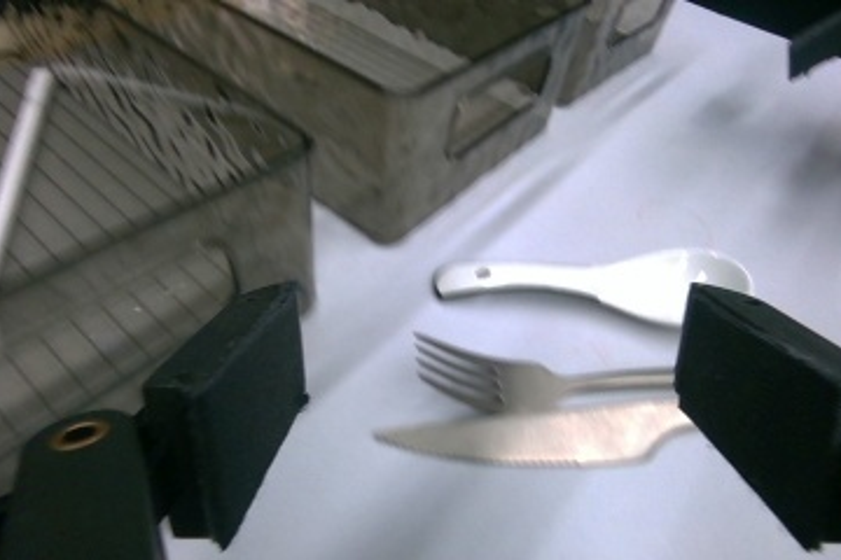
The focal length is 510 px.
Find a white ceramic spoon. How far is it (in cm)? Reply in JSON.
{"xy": [641, 285], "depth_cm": 22.5}
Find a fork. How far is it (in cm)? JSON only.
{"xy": [503, 386], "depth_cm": 19.2}
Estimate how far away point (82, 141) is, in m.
0.247
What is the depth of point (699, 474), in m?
0.183
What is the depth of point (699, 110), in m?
0.356
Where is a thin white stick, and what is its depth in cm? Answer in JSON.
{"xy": [1, 215], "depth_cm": 20.8}
